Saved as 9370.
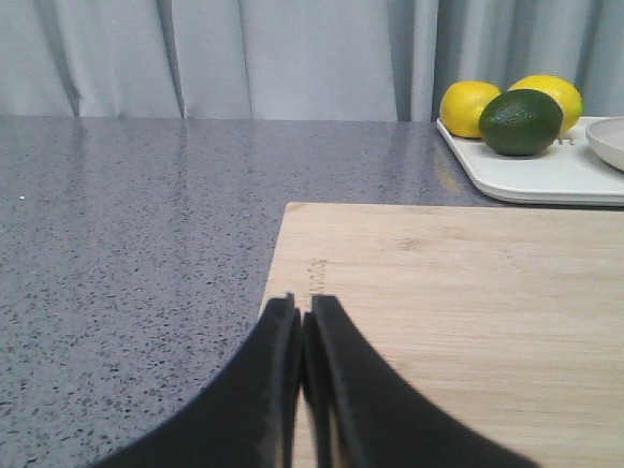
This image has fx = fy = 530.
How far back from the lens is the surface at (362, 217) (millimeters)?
355mm.

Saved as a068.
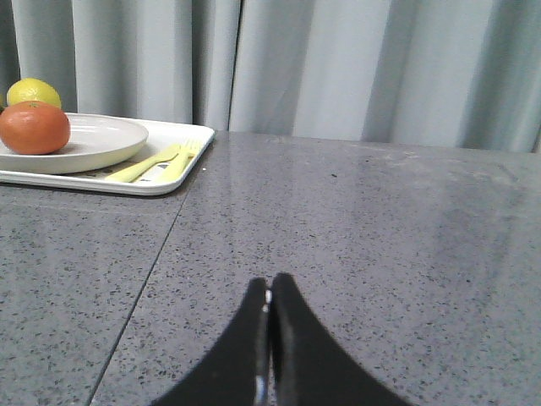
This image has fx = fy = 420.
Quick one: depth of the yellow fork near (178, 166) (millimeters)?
477mm.

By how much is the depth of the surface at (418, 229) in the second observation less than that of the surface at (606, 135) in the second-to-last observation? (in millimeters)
148mm.

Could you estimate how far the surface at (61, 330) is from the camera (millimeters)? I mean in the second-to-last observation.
266mm.

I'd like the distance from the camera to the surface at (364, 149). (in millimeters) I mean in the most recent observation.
666mm.

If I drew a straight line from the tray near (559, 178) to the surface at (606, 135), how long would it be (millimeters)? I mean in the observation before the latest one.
132mm.

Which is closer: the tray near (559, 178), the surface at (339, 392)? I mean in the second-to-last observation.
The surface at (339, 392).

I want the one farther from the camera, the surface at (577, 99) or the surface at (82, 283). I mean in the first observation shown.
The surface at (577, 99).

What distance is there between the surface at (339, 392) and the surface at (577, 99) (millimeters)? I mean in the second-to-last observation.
585mm.

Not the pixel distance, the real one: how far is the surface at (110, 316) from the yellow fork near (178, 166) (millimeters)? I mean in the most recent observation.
249mm.

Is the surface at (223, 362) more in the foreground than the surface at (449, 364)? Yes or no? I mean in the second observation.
Yes.

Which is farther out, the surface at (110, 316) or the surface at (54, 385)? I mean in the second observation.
The surface at (110, 316).

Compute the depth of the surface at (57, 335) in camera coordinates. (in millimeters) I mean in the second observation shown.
234mm.

